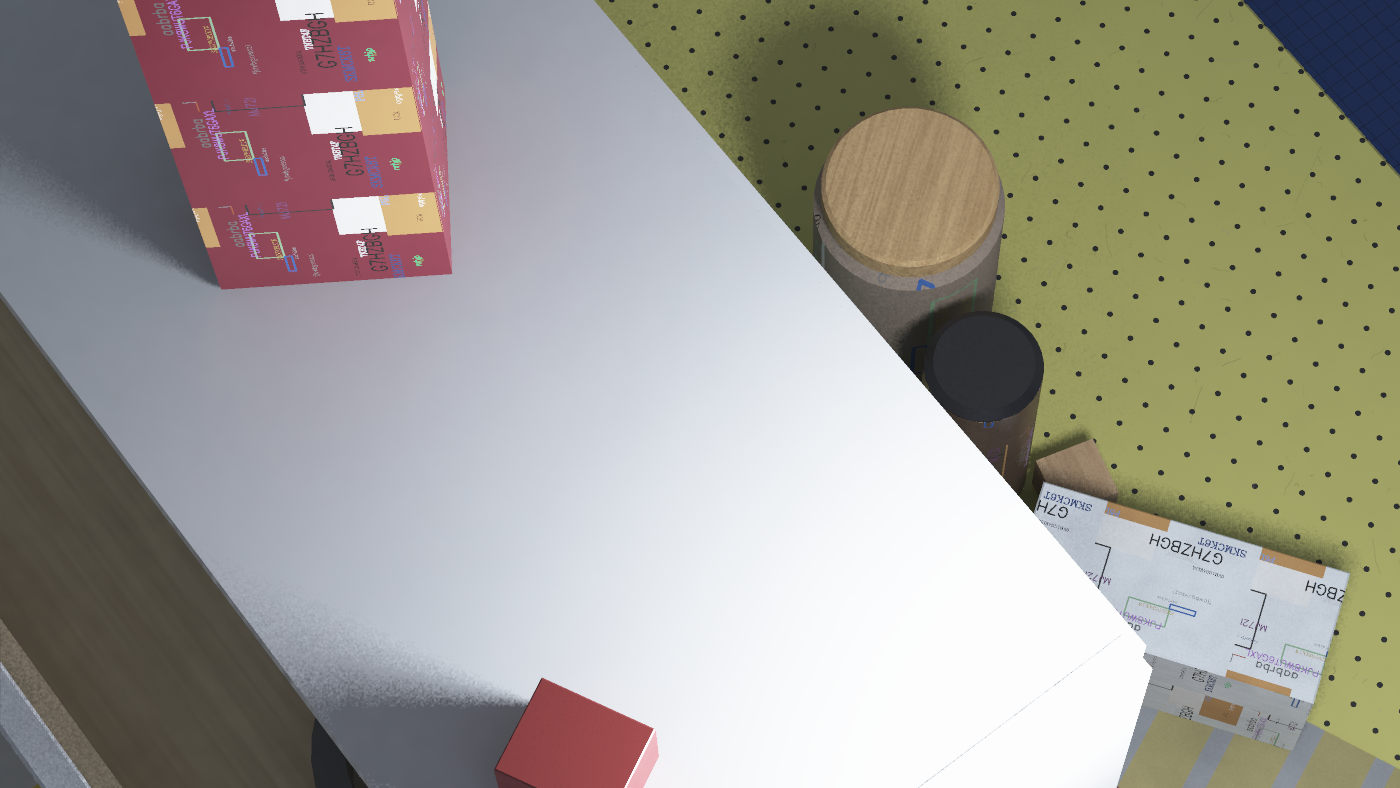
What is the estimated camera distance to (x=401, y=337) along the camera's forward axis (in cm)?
112.5

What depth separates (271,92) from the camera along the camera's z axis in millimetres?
1010

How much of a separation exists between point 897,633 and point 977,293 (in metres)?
0.55

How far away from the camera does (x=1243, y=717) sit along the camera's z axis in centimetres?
160.9

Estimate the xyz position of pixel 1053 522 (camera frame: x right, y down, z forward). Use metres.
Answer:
(0.159, 0.058, 1.598)

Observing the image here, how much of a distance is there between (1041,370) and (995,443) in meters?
0.04

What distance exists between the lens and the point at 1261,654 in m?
1.57

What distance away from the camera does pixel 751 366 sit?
3.668ft

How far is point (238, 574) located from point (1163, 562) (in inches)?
23.82

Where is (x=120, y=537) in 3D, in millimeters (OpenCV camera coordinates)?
(-197, 49, 1211)

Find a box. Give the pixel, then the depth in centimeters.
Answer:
(1207, 613), 158.0 centimeters

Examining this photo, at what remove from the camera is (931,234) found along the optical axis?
5.147 ft

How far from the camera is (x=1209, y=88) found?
5.787ft

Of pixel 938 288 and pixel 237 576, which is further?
pixel 938 288

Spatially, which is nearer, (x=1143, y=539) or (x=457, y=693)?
(x=457, y=693)

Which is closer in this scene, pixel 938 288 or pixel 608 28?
pixel 608 28

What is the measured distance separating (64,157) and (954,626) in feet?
1.07

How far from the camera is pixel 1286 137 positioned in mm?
1753
